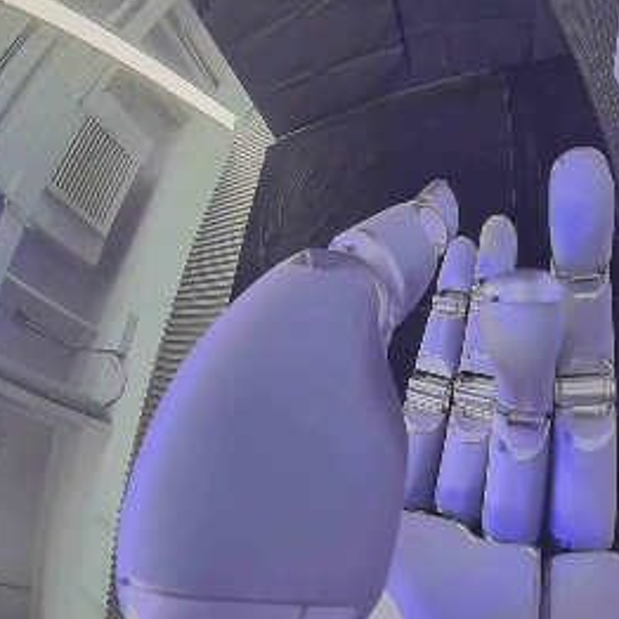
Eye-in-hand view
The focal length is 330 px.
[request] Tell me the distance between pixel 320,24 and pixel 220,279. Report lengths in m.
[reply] 0.86
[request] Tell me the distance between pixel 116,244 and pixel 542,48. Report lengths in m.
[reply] 2.27
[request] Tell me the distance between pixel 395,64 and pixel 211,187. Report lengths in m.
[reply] 1.02
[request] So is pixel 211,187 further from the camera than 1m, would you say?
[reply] Yes
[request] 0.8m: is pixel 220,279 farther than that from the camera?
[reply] Yes
